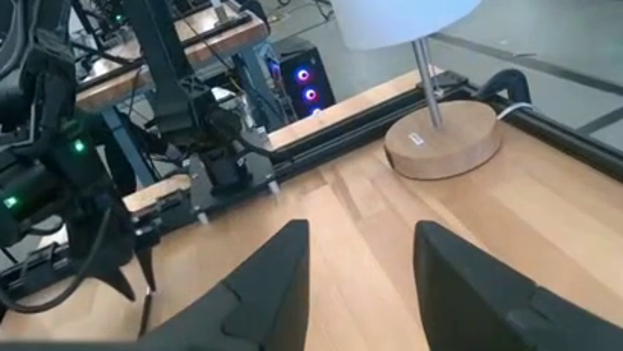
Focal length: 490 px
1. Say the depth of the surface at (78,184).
48.0 cm
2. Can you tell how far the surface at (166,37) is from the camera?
61.1 cm
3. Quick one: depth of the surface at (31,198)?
44.0 cm
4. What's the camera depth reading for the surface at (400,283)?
46.6 cm
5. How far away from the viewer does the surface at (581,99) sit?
221.8 cm
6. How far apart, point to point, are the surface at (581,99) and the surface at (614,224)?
206.4 cm
